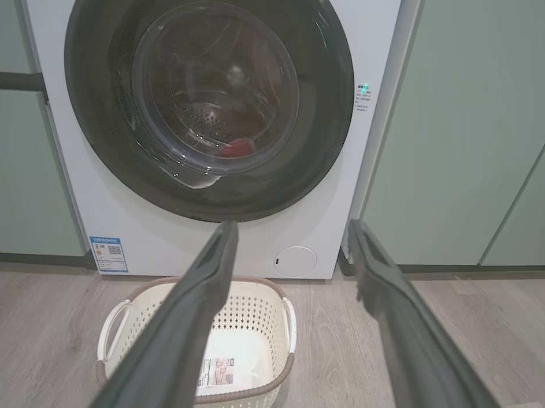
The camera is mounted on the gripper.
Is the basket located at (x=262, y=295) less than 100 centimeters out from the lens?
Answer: yes
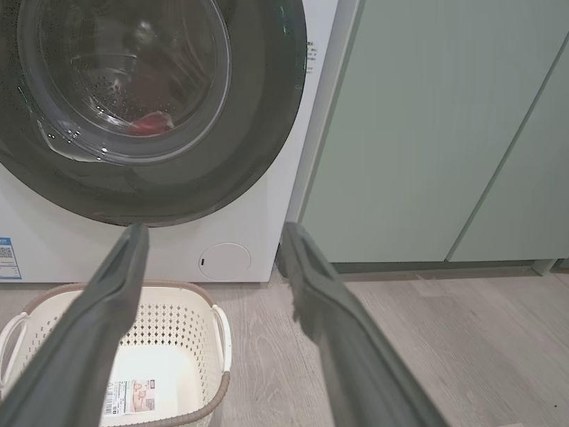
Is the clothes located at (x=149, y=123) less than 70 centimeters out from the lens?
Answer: yes
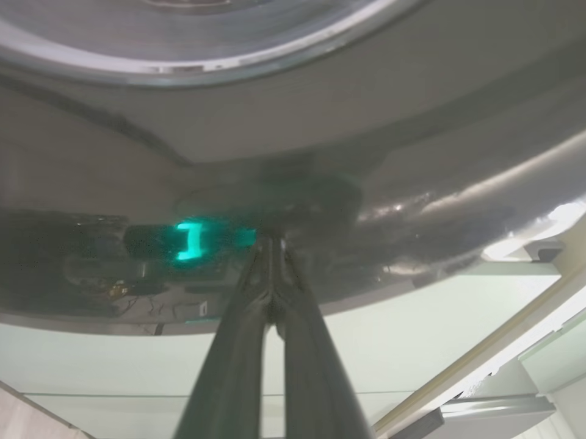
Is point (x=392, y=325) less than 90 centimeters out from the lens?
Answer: yes
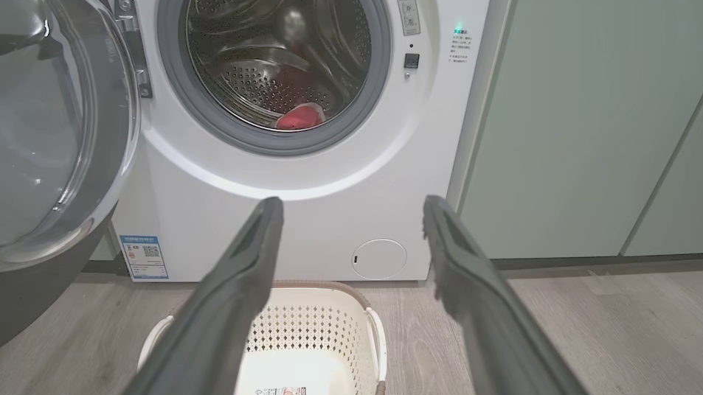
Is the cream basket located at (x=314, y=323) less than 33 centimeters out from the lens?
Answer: no
